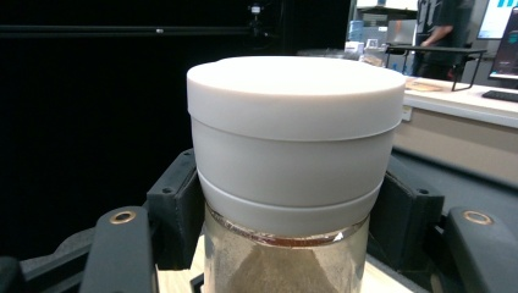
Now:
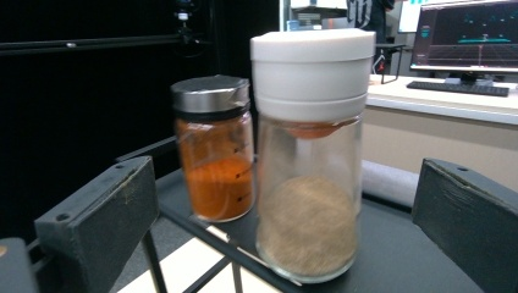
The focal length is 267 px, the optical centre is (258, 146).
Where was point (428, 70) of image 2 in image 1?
[511, 79]
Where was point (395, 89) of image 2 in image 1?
[466, 98]
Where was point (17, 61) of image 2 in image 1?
[116, 42]
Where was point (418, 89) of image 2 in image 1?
[495, 100]
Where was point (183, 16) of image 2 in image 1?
[256, 10]
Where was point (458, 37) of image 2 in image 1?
out of view
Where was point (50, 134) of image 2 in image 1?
[131, 107]
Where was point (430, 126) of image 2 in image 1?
[505, 140]
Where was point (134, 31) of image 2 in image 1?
[210, 21]
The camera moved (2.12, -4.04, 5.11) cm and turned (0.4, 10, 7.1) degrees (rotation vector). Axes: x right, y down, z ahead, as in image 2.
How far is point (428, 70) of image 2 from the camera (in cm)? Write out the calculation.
Same point in image 1: (511, 79)
Lens distortion: small
Corrected for the turn = (511, 79) rotated by (-0.4, -10, -7.1) degrees = (426, 65)
Shift in y = 65 − 70 = -5 px, too small to triangulate
Depth ≈ 183.3 cm
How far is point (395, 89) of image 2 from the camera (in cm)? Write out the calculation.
Same point in image 1: (466, 98)
Lens distortion: small
Corrected for the turn = (466, 98) rotated by (-0.4, -10, -7.1) degrees = (393, 85)
Shift in y = 85 − 89 = -4 px, too small to triangulate
Depth ≈ 149.7 cm
